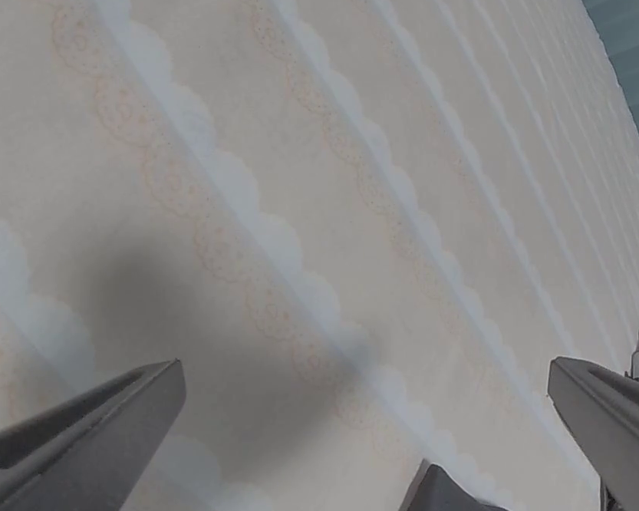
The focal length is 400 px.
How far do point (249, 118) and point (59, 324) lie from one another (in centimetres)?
9.8

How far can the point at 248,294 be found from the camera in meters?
0.144

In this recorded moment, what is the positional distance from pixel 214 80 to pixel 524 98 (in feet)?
1.020

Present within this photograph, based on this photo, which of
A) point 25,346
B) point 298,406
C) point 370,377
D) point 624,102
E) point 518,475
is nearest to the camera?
point 25,346

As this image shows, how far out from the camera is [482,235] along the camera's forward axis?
0.244 m

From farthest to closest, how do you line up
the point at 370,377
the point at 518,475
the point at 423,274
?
the point at 518,475, the point at 423,274, the point at 370,377

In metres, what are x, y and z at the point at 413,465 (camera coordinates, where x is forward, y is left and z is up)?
(0.186, -0.043, -0.104)

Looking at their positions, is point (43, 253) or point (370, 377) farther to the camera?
point (370, 377)

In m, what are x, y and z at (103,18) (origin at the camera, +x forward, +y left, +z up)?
(0.114, 0.078, 0.078)

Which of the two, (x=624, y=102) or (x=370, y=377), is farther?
(x=624, y=102)

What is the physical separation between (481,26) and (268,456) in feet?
1.138

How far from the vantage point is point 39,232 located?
0.104 m

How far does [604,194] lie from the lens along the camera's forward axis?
471 millimetres

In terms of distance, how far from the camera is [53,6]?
0.104 m

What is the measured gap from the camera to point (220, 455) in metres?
0.132

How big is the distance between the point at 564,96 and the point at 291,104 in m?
0.440

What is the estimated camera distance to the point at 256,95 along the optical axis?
151 millimetres

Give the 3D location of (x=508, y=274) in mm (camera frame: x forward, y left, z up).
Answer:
(259, -129, -16)

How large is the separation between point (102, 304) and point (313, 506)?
110 millimetres

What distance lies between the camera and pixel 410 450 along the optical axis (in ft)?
0.609

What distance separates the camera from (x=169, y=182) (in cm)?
12.9

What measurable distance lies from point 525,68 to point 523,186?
0.154m

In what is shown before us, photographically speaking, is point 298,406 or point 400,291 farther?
point 400,291
